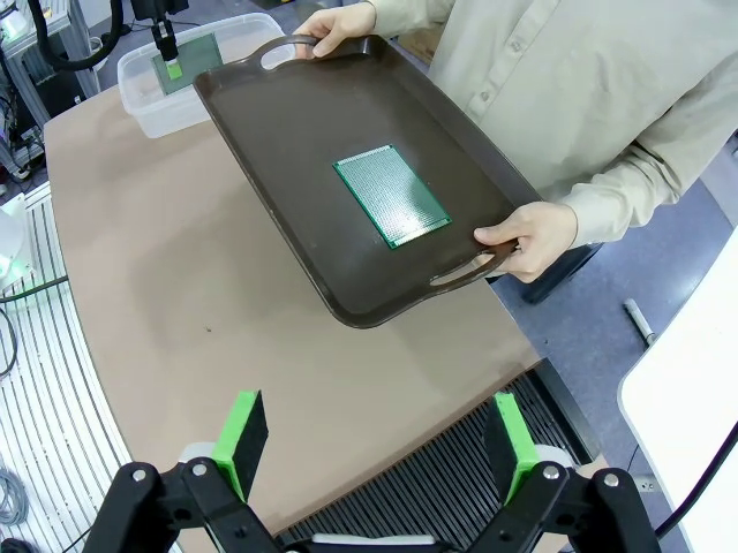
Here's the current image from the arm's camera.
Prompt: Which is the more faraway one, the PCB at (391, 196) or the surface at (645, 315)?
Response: surface at (645, 315)

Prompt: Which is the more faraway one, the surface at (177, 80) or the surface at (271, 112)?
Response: surface at (177, 80)

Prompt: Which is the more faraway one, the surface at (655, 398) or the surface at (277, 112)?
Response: surface at (655, 398)

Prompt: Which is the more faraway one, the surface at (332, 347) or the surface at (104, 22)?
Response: surface at (104, 22)

